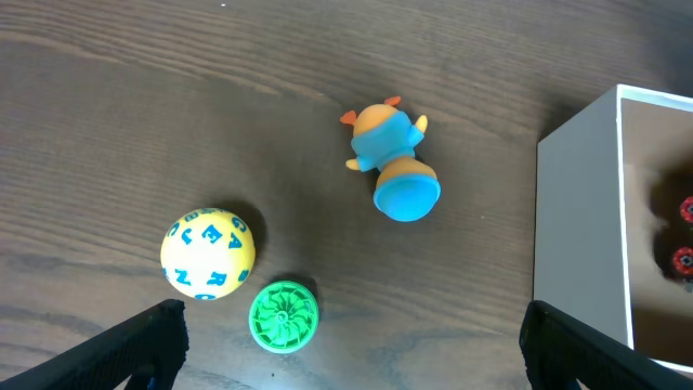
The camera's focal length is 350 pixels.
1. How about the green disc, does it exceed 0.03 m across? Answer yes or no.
Yes.
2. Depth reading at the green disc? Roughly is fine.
0.26 m.
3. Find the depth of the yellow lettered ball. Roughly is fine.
0.23 m.
